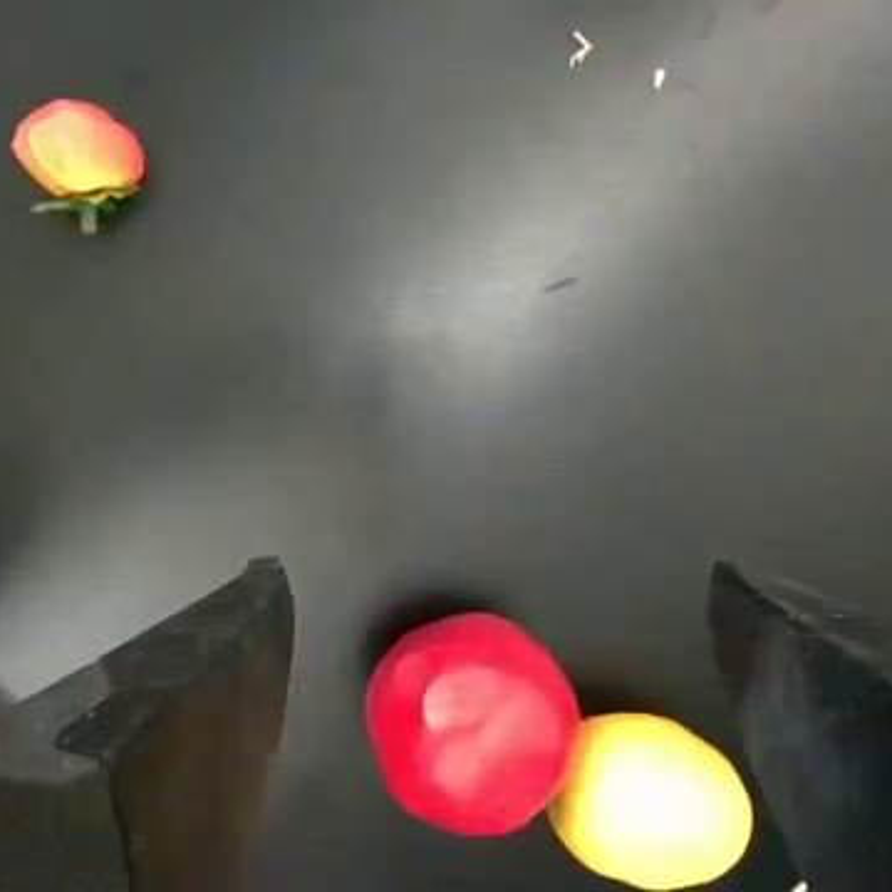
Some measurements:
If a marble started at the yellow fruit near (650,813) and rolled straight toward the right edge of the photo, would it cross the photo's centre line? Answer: no
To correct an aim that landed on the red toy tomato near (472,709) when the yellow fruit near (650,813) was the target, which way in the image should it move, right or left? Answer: right
